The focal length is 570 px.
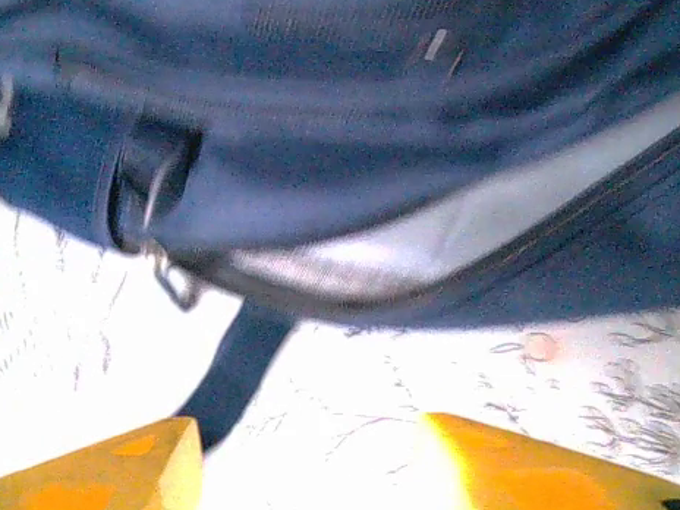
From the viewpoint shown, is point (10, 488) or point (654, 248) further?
point (654, 248)

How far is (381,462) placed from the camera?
195mm

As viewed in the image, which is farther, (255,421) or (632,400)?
(255,421)

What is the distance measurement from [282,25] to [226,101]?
32mm

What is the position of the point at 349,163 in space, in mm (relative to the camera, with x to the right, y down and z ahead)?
(3, -27, 166)

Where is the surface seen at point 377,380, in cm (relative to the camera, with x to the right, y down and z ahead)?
(1.3, 4.3, 20.2)

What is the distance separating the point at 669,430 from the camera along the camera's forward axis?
163 mm

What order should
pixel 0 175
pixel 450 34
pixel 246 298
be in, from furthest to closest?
1. pixel 0 175
2. pixel 246 298
3. pixel 450 34

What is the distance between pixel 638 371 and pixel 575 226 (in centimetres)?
4.5

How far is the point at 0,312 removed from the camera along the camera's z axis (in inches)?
11.53

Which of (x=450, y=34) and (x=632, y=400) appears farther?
(x=632, y=400)

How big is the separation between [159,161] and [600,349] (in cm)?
15.2

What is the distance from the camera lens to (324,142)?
163mm

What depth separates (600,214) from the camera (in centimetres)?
16.6

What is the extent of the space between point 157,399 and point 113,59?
0.138 m

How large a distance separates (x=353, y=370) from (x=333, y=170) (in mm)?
76

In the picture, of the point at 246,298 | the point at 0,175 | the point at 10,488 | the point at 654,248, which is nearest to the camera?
the point at 10,488

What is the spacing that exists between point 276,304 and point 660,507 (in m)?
0.144

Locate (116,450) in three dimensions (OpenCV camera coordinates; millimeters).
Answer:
(-31, 27, 78)

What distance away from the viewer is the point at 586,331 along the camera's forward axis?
179 mm

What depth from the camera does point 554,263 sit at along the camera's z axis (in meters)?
0.172

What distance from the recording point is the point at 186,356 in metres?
0.238

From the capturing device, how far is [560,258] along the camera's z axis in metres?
0.171
